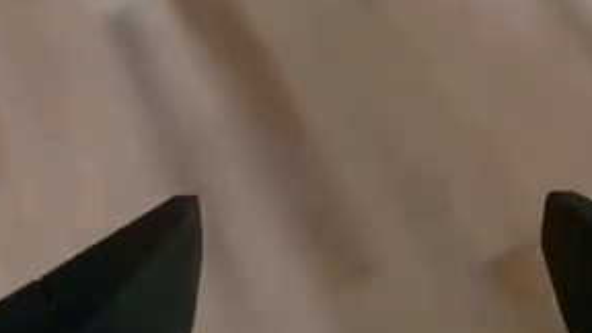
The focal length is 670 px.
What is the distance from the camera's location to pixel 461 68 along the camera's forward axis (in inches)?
15.22

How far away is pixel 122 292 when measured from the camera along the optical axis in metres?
0.073

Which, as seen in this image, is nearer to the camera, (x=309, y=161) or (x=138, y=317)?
(x=138, y=317)

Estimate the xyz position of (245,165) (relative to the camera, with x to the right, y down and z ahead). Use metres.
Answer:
(-0.028, -0.001, 0.385)

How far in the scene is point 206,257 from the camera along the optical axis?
1.215 feet

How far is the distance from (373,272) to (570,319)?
259 mm

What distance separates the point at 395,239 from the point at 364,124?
0.069 meters

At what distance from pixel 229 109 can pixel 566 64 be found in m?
0.200

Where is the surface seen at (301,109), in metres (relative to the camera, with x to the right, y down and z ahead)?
(0.003, -0.034, 0.392)

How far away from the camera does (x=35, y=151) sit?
406 mm

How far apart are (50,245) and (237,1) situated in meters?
0.185

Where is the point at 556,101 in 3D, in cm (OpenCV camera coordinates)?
(14.8, -3.7, 37.2)

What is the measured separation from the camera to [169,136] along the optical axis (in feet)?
1.305

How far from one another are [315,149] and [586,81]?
0.528 ft

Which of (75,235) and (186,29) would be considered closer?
(75,235)

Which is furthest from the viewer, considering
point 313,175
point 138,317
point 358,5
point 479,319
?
point 358,5

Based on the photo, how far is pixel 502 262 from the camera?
0.349 m

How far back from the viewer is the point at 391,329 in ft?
1.133

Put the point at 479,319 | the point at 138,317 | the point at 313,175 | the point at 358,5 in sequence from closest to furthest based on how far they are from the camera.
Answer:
the point at 138,317 → the point at 479,319 → the point at 313,175 → the point at 358,5

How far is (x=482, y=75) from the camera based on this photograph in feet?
1.260

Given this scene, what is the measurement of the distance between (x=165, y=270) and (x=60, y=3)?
399mm

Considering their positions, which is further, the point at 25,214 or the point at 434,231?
the point at 25,214

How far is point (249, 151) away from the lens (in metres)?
0.388
